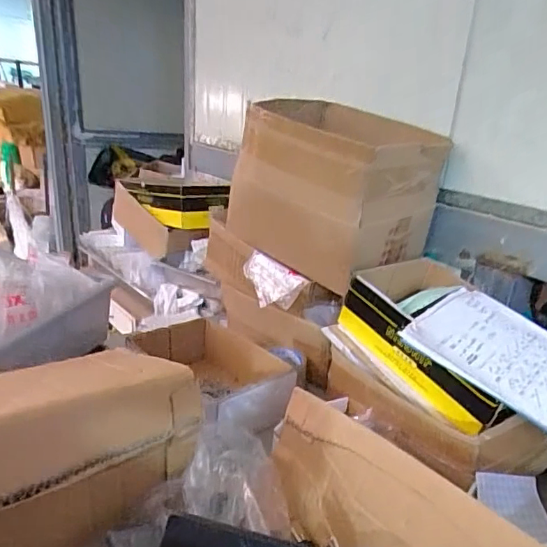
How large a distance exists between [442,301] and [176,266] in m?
0.776

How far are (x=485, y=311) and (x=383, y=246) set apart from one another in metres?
0.198

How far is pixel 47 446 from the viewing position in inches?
16.73

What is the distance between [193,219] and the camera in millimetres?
1355

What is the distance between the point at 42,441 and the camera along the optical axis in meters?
0.423

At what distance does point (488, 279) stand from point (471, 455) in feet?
1.255

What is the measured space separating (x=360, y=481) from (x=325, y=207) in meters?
0.466

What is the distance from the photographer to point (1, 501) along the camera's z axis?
0.407 m

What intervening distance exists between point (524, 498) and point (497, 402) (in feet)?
0.473

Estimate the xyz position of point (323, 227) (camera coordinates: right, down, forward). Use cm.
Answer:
(8.7, -7.6, 85.7)

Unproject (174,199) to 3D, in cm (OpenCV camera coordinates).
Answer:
(-25.2, -18.7, 135.0)

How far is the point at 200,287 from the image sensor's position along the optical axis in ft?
4.134

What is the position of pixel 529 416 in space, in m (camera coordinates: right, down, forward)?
(0.311, 0.174, 0.573)

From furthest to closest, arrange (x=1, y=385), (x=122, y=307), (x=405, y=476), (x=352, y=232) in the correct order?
(x=122, y=307) → (x=352, y=232) → (x=1, y=385) → (x=405, y=476)

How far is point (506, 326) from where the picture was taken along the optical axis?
2.402 ft

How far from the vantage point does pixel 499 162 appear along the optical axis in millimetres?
869

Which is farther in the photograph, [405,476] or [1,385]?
[1,385]

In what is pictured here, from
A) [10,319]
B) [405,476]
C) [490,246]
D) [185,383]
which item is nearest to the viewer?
[405,476]

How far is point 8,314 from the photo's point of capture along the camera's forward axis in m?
0.705

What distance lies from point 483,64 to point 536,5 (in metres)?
0.114

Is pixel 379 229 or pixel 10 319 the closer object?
pixel 10 319

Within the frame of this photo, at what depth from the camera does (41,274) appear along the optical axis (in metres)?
0.826

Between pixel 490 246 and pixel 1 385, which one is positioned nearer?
pixel 1 385
